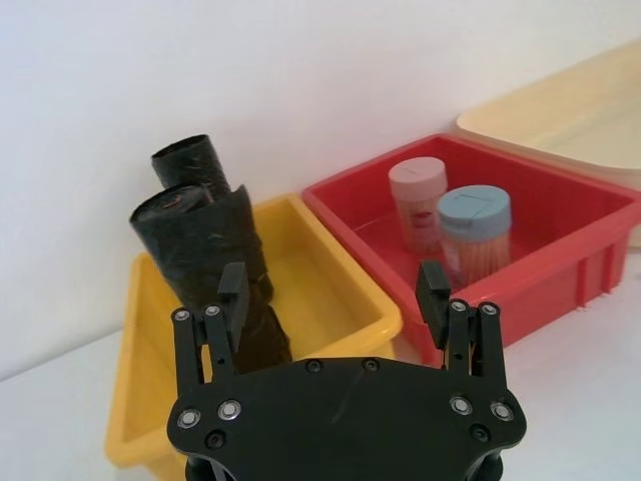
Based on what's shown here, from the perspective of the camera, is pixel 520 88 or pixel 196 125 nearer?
pixel 196 125

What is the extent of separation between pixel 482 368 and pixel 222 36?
34.1 centimetres

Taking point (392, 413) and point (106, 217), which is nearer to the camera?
point (392, 413)

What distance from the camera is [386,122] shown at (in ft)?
1.453

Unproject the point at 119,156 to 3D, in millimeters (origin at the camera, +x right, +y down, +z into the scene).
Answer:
(-179, -76, 350)

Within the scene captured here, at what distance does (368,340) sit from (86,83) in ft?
0.992

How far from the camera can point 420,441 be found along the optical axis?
9.7 centimetres

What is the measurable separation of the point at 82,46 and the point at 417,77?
0.326 meters

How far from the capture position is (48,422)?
345 mm

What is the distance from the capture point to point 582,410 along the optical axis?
0.235 metres

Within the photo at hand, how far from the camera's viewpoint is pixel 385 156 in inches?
17.66

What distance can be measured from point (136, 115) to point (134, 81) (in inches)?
1.10

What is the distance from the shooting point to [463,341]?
14.3 centimetres

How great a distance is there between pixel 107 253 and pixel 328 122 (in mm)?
261

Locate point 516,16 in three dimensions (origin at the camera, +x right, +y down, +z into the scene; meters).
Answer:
(0.235, -0.269, 0.466)

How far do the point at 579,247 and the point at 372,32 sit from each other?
29.0cm

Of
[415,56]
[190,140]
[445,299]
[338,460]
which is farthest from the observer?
[415,56]

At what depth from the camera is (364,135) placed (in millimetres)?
437

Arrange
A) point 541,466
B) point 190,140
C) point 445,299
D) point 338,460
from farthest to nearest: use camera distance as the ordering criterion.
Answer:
point 190,140 → point 541,466 → point 445,299 → point 338,460

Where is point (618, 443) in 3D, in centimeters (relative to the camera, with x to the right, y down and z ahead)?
(16.5, 11.1, 21.6)

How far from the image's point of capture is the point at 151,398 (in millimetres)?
271

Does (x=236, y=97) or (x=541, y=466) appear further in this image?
(x=236, y=97)

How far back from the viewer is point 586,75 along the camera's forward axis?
52.1 cm
